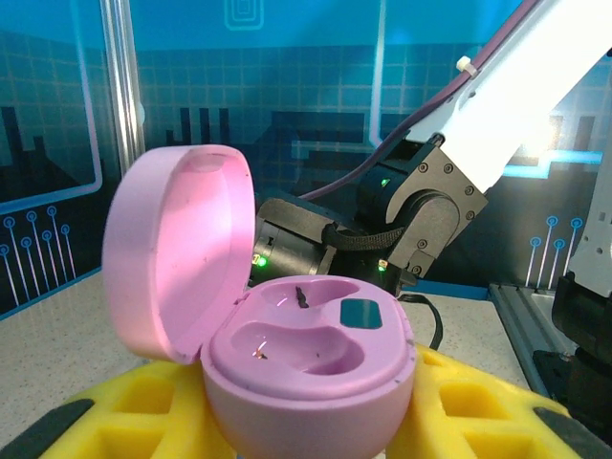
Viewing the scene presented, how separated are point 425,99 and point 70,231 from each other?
67.4 centimetres

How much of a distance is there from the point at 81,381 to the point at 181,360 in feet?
1.470

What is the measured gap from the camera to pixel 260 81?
68.8 centimetres

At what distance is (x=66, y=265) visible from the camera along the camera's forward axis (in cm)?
67.8

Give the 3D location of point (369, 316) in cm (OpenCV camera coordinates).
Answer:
(1.3, 1.8, 7.7)

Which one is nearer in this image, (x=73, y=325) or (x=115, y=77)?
(x=73, y=325)

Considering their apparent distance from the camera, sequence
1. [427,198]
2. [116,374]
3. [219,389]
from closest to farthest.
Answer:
[219,389] < [427,198] < [116,374]

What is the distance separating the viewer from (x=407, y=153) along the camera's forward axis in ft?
0.871

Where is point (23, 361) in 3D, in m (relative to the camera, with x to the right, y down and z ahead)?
(-0.343, 0.161, 0.447)

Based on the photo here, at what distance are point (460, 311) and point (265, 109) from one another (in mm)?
491

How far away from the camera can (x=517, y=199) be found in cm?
62.6

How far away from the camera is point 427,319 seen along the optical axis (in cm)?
55.5

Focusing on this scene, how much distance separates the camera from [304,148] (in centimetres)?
70.2

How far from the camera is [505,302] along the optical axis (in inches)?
23.72

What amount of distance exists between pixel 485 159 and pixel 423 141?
0.136ft

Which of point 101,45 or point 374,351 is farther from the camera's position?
point 101,45

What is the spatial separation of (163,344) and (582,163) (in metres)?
0.714

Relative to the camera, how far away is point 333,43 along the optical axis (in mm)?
637

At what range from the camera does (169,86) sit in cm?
73.6

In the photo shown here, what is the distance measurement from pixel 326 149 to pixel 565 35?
1.571 ft

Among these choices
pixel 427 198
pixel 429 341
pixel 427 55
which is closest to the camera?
pixel 427 198

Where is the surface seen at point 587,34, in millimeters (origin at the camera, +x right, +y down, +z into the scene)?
(177, -122, 232)

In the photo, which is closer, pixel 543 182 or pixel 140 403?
pixel 140 403
